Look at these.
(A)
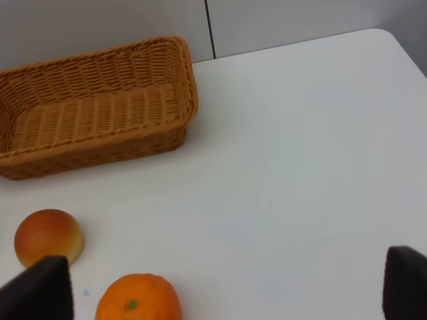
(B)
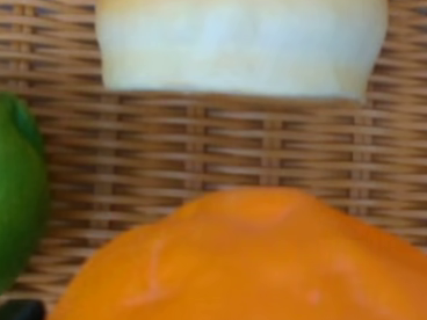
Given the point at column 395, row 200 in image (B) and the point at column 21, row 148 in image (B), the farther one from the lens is the point at column 395, row 200 in image (B).
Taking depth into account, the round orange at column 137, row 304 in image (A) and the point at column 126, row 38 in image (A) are 43.0 cm apart.
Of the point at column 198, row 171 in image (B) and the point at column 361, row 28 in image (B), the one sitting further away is the point at column 198, row 171 in image (B).
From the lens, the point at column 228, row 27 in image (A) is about 65.7 cm away.
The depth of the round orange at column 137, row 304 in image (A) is 34.2 cm.
